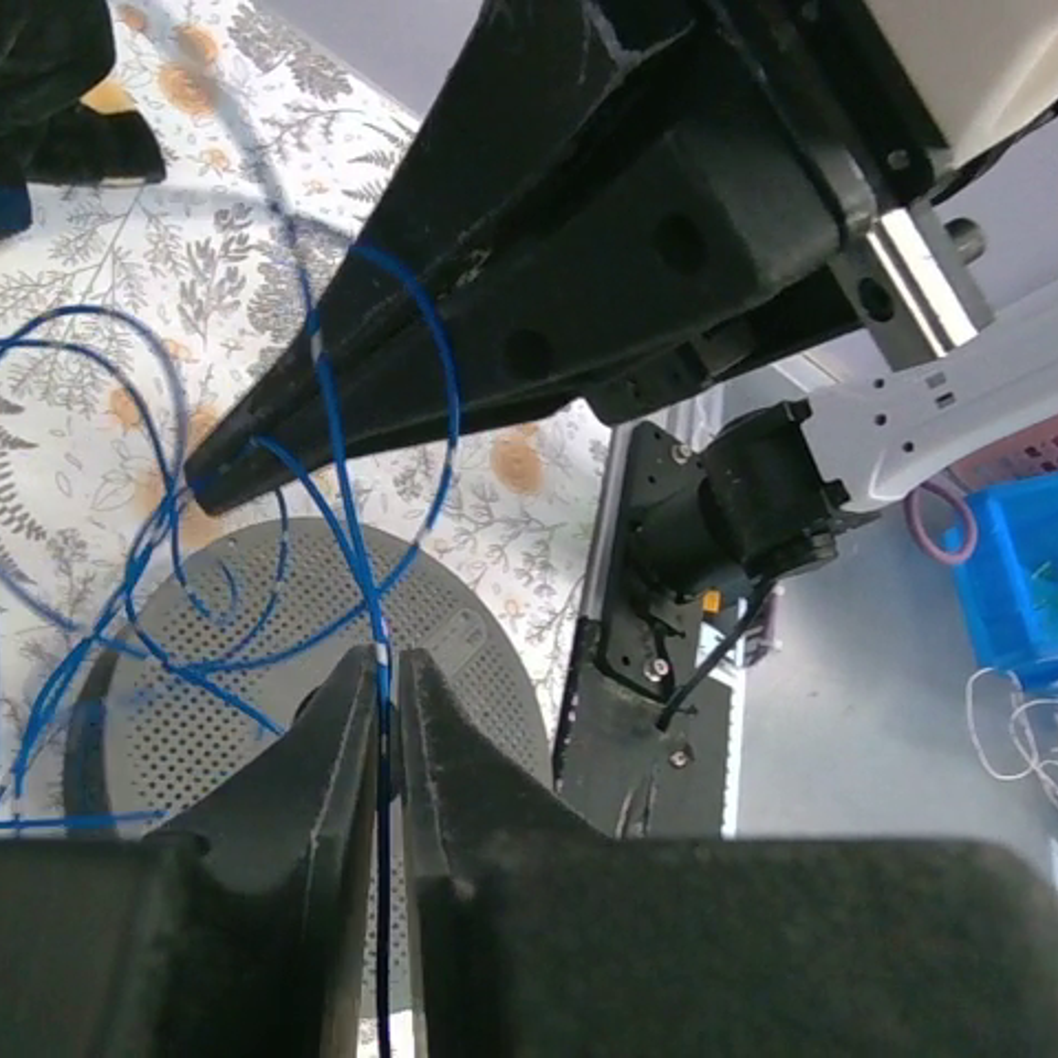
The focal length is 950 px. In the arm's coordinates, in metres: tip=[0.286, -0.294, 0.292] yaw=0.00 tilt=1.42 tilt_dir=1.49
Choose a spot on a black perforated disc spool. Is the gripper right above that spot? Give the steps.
Black perforated disc spool: at (155, 748)
Going straight down, the gripper lands at: (37, 910)
Gap right in the image ≈ 0.020 m
Gap up in the image ≈ 0.048 m
Image right, in the arm's axes = (cos(yaw), sin(yaw)) = (cos(0.00), sin(0.00)) = (1.000, 0.000)
Image up, in the arm's axes = (-sin(yaw), cos(yaw)) = (0.000, 1.000)
Move = gap right × image right + gap up × image up = 0.020 × (1.000, 0.000) + 0.048 × (0.000, 1.000) = (0.020, 0.048) m
New position = tip + move = (0.286, -0.294) + (0.020, 0.048) = (0.306, -0.246) m
Distance to move = √(0.020² + 0.048²) = 0.052 m
Lined up (within 0.02 m)? 0.052 ≥ 0.02, so no
